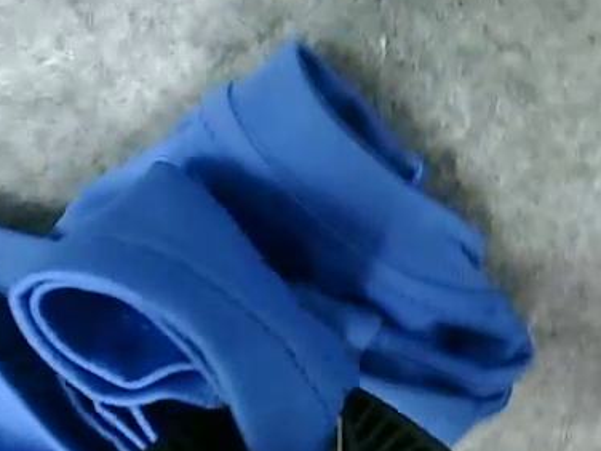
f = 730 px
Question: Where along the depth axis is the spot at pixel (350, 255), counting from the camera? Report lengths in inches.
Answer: Around 5.8 in.

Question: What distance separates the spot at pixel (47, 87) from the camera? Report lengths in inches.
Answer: Around 6.7 in.

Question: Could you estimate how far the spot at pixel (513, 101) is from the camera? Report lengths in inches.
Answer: Around 6.6 in.

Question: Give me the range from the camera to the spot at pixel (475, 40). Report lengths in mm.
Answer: Around 163 mm.

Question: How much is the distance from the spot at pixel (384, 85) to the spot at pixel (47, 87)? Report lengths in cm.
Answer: Around 7.7 cm.

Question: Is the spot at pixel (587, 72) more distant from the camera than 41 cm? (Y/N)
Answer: N.

